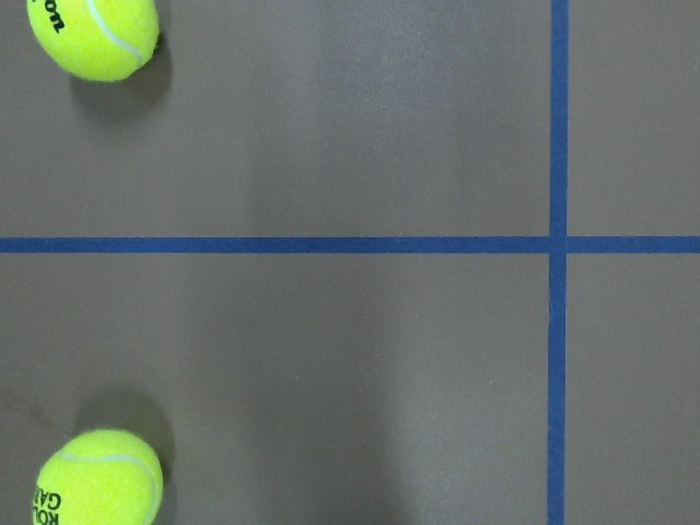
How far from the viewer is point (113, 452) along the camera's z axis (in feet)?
0.924

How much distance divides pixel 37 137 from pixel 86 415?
186 millimetres

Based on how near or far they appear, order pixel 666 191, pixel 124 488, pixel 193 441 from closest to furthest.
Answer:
pixel 124 488, pixel 666 191, pixel 193 441

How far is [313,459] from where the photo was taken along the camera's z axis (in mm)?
318

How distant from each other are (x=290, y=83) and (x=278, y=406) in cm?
20.4

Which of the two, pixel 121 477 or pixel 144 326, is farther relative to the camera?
pixel 144 326

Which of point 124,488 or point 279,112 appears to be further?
point 279,112

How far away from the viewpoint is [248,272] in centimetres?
32.0

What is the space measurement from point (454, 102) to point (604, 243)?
12.4cm

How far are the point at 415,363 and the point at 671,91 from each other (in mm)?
223

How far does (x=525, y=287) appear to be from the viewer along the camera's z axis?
12.03 inches

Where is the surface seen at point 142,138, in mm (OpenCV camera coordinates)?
(-134, -79, 325)

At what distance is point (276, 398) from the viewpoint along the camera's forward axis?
32.0 centimetres

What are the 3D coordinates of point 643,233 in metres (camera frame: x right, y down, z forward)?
(0.174, -0.016, 0.299)

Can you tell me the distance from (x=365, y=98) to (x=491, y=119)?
78mm

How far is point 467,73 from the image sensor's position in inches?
12.11

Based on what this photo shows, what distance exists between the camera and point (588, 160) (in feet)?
0.990

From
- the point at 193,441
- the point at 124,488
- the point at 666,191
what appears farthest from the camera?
the point at 193,441

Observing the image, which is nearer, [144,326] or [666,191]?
[666,191]

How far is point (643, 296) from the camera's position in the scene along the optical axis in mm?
299

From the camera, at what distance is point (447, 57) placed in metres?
0.309

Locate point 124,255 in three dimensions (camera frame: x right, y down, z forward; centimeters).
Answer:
(-14.7, -0.3, 32.7)

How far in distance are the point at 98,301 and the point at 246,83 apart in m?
0.170
